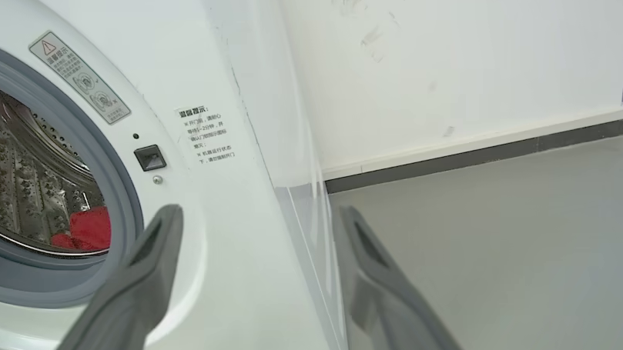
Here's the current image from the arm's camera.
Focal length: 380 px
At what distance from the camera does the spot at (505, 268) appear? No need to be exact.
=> 749 millimetres
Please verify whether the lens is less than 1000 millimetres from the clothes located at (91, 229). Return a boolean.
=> true
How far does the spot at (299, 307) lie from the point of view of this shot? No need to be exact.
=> 400 millimetres
